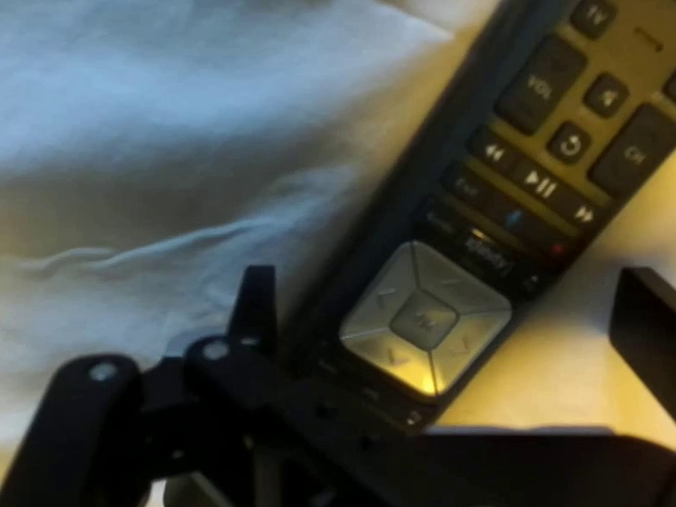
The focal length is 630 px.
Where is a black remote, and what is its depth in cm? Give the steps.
Location: (601, 66)
Edges: (423, 125), (581, 251)
Span in pixels = sqrt((581 - 423)^2 + (251 - 125)^2) = 202 px
Real span ≈ 4.9 cm
Depth = focal length * real span / span in pixels = 630 * 4.9 / 202 = 15.3 cm
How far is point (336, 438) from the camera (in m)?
0.085
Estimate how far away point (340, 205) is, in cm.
16.3
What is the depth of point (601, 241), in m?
0.166
